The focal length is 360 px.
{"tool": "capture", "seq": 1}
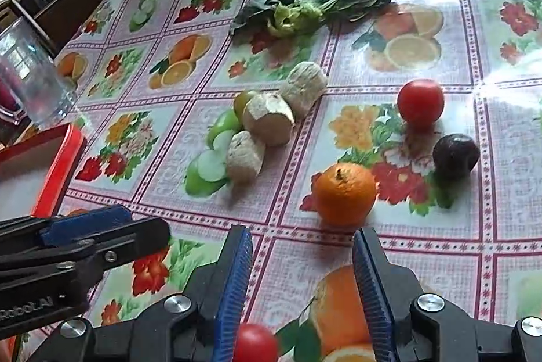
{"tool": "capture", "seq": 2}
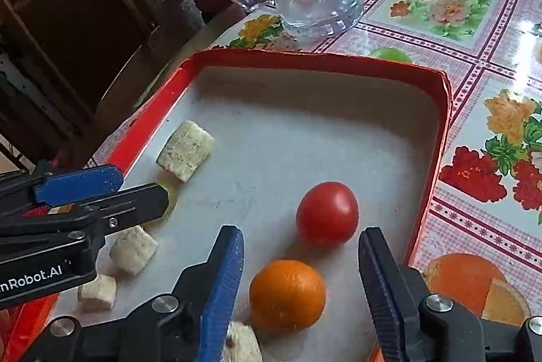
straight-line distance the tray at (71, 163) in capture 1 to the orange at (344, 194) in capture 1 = 0.291 m
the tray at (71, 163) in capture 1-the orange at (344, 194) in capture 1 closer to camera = the orange
